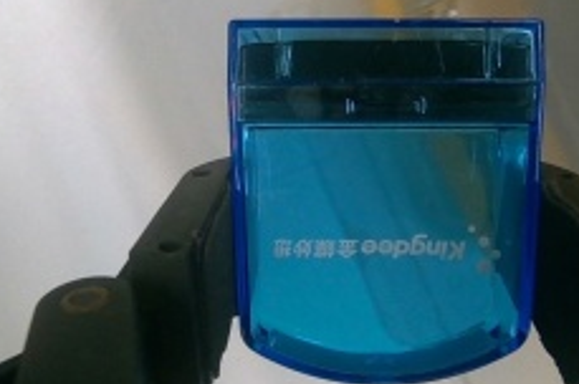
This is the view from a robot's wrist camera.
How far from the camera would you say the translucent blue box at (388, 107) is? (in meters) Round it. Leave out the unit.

0.08

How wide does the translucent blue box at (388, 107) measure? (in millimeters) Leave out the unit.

48

